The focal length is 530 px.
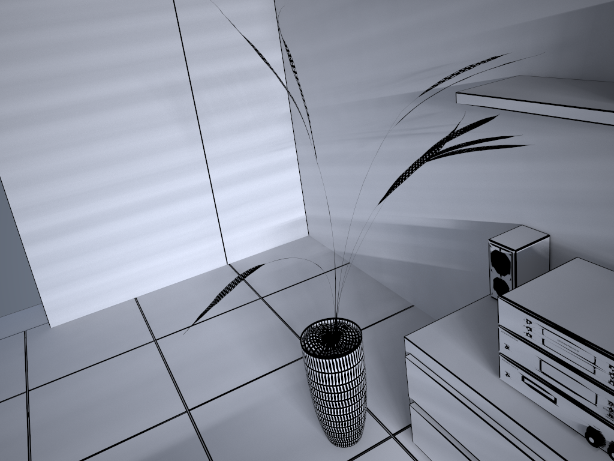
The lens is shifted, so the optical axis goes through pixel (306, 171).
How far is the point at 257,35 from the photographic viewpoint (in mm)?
3178

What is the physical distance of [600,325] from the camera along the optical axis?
4.13 ft

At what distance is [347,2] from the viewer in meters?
2.51

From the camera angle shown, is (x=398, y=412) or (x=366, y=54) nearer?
(x=398, y=412)

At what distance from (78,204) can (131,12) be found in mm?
1079

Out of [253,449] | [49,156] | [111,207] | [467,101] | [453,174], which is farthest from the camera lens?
[111,207]

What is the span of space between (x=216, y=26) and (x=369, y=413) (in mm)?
2173

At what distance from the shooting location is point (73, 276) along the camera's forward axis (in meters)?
2.97

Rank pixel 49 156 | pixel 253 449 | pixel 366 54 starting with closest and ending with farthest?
1. pixel 253 449
2. pixel 366 54
3. pixel 49 156

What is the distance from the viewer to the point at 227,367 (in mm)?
2436

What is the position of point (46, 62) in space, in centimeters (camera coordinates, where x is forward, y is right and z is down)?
(268, -132, -55)

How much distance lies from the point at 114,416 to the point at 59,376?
50 centimetres

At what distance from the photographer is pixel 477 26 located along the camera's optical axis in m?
1.85

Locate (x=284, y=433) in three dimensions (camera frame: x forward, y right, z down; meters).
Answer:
(2.02, -0.09, 1.00)

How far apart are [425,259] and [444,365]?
929 millimetres

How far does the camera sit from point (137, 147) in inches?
118

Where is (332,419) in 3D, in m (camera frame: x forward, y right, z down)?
(1.83, 0.09, 0.86)

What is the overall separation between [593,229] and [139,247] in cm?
240

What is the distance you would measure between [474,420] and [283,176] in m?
2.19

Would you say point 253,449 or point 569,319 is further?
point 253,449

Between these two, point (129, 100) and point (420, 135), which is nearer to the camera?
point (420, 135)

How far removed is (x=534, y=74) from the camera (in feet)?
5.56

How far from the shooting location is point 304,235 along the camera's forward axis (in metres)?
3.65
